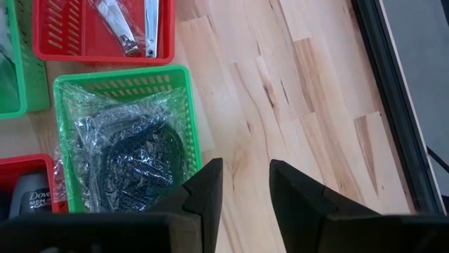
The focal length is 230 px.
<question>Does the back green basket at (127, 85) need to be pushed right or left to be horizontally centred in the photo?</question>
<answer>Right</answer>
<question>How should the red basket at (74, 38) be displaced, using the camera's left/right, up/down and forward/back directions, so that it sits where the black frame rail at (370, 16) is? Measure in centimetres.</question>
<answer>Right 33.6 cm / up 4.7 cm / forward 5.1 cm</answer>
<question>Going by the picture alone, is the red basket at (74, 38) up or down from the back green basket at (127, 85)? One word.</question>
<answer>Up</answer>
